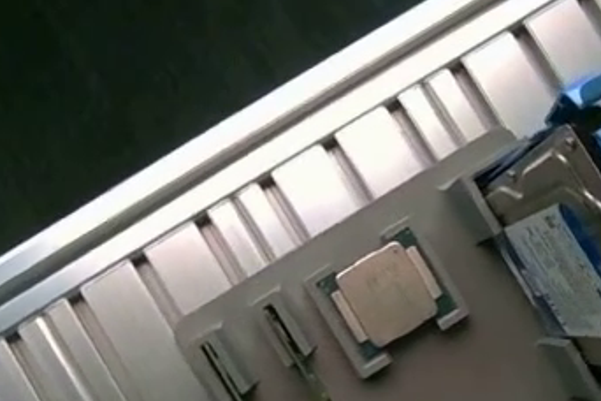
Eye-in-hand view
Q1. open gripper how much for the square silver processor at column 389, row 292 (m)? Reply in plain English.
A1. The square silver processor at column 389, row 292 has a width of 0.048 m.

